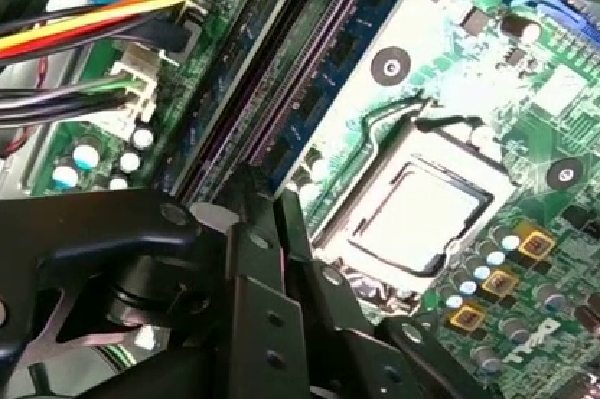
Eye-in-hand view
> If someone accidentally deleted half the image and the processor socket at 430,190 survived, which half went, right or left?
Left
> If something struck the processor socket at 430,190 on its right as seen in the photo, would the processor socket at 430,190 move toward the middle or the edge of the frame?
The middle
